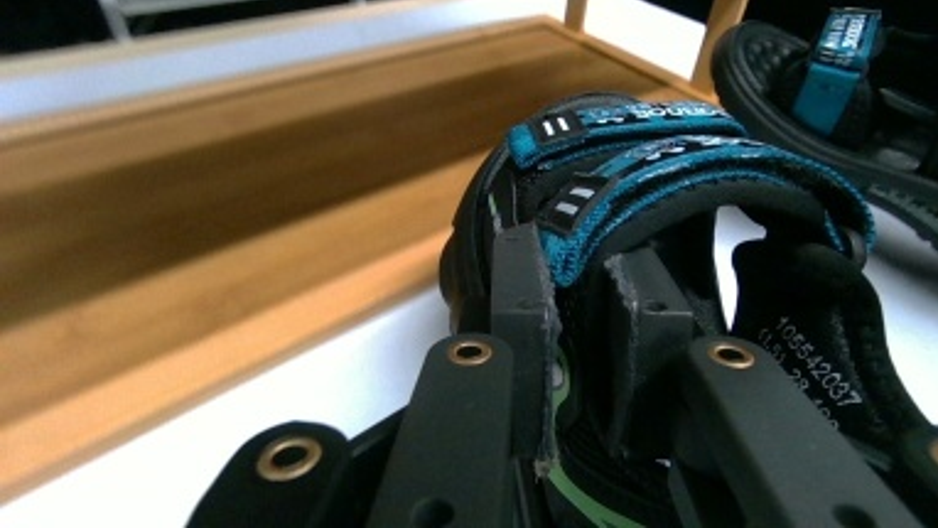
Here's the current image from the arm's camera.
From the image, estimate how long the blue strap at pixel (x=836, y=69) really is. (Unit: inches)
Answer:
Best guess, 2.2 in.
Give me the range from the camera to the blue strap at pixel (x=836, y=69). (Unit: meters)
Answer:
It's roughly 0.236 m from the lens.
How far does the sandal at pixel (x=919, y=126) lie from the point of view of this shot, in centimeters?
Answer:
About 23.9 cm.
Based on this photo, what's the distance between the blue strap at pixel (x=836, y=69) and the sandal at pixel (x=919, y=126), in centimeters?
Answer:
Just about 4.7 cm.
